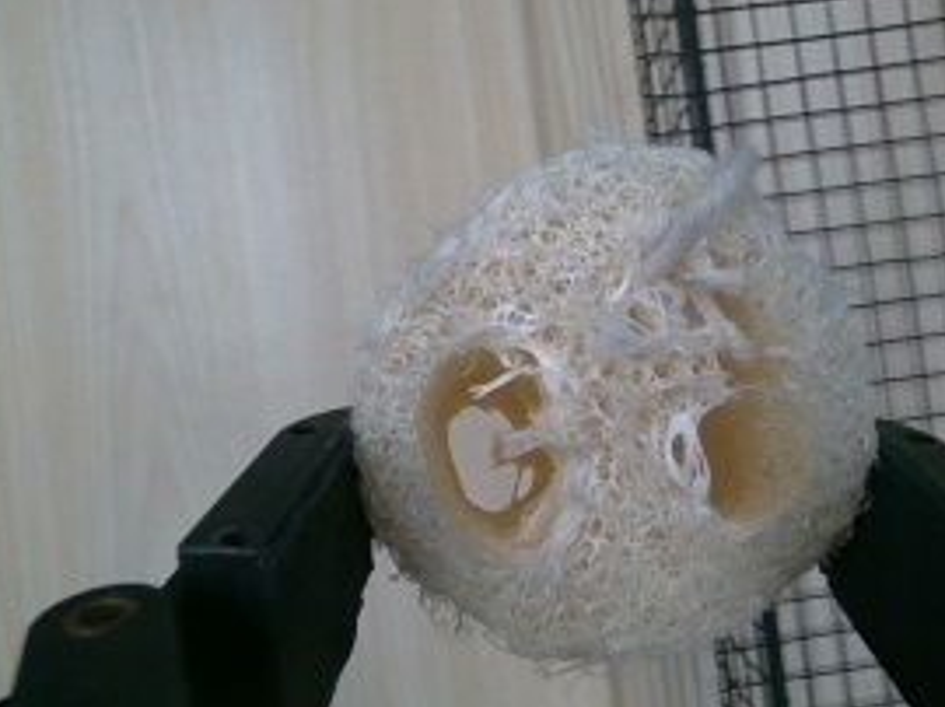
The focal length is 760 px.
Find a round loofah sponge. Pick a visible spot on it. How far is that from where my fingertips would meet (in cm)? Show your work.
Where the fingertips would meet: pixel (583, 446), depth ≈ 11.2 cm
Round loofah sponge: pixel (614, 421), depth ≈ 8.1 cm
Forward = object depth − fingertip depth = 8.1 − 11.2 = -3.1 cm
Right of the fingertips ≈ 0.1 cm
Down from the fingertips ≈ -0.4 cm
Straight-line distance = √(forward² + right² + down²) = √((-3.1)² + 0.1² + (-0.4)²) = 3.1 cm
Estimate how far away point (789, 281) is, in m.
0.083
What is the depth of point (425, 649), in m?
0.248
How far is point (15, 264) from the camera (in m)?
0.249
